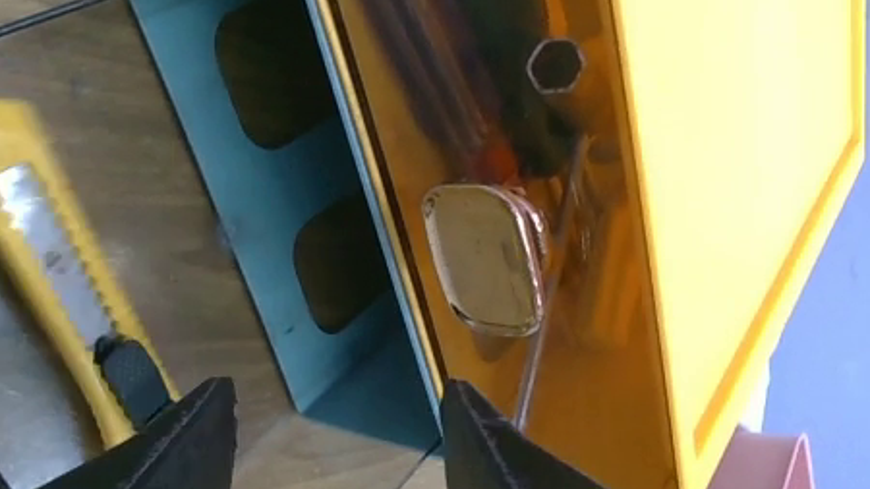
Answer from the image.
Aligning the TCP with the yellow utility knife at 45,256 requires a shift to the left.
Measured sideways from the fingers, the position of the closed drawer at 488,194 is 0.032 meters right.
In camera coordinates, the closed drawer at 488,194 has a depth of 0.160 meters.
The approach-axis offset between the TCP and the yellow utility knife at 45,256 is 0.052 meters.
